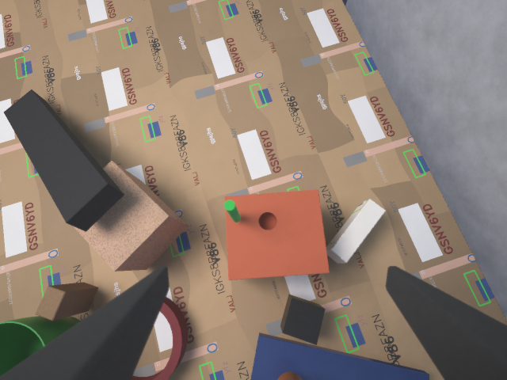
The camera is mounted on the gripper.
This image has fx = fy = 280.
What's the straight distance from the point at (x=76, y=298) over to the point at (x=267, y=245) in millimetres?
207
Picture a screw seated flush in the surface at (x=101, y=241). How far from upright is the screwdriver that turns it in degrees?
0
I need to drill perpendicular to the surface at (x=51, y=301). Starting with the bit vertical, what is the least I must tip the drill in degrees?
0
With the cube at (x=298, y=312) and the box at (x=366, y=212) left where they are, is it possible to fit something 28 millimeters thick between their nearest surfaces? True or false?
true
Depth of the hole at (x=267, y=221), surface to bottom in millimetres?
14
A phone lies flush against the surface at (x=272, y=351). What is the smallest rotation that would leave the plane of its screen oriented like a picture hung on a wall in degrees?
90
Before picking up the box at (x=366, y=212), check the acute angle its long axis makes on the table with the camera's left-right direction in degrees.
50
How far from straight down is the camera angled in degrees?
15
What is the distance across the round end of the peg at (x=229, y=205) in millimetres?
8
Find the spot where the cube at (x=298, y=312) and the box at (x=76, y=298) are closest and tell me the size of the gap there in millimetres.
212
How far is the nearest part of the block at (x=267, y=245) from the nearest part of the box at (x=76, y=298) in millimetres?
159
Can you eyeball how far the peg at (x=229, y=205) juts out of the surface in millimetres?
60
